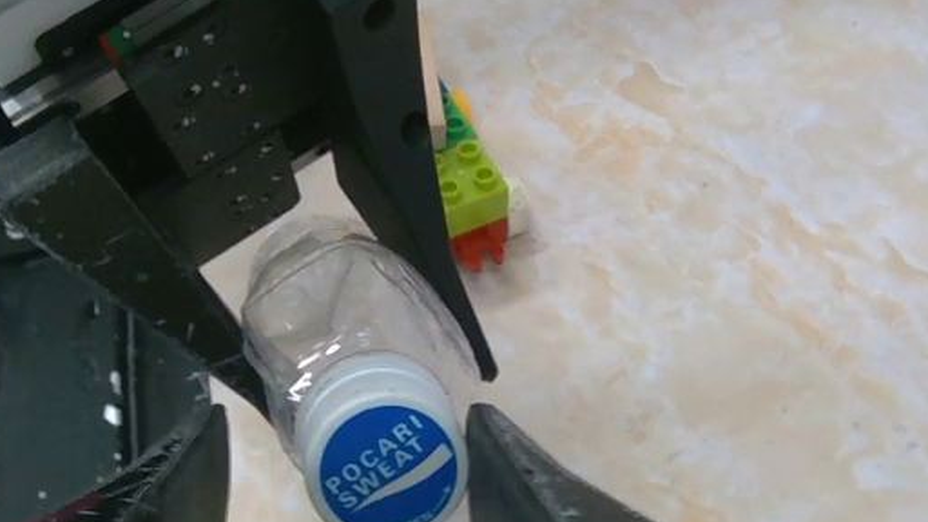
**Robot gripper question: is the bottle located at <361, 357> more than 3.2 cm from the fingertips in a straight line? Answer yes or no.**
No.

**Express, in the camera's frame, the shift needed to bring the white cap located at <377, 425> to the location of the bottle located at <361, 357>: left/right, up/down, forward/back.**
Left 0.3 cm, up 1.0 cm, forward 2.2 cm.

